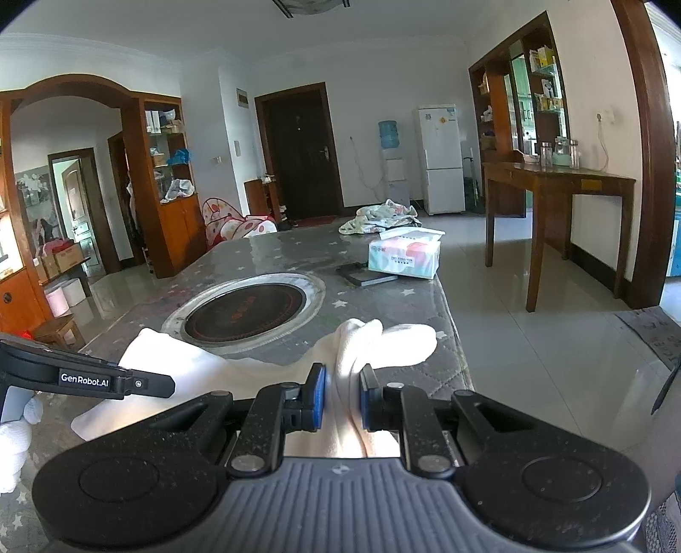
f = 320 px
[request] How much farther into the scene does pixel (447, 96) lie than pixel (348, 223)?
[reply] 263 cm.
[request] How much farther into the scene does pixel (116, 310) lie than the garment at pixel (374, 345)?
[reply] 242 cm.
[request] How much farther into the scene does pixel (404, 53) lie than pixel (520, 172)?
[reply] 198 cm.
[request] Tell me the distance from the viewpoint to pixel (81, 180).
[reply] 334 cm.
[request] Pixel (165, 236) — depth?
[reply] 310 cm.
[request] Give an estimate of the distance between the garment at pixel (374, 345) and pixel (116, 310).
[reply] 331 cm.
[request] Between pixel (447, 96) and pixel (404, 53), how far is it?
[reply] 88 cm.
